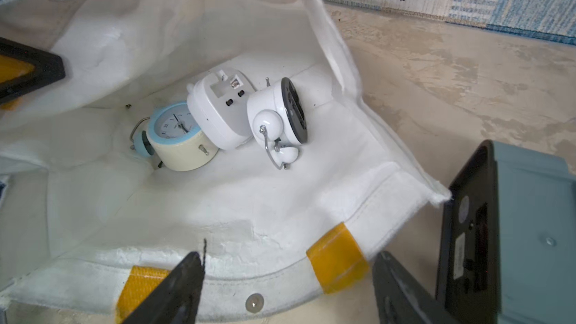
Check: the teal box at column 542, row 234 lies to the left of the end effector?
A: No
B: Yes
A
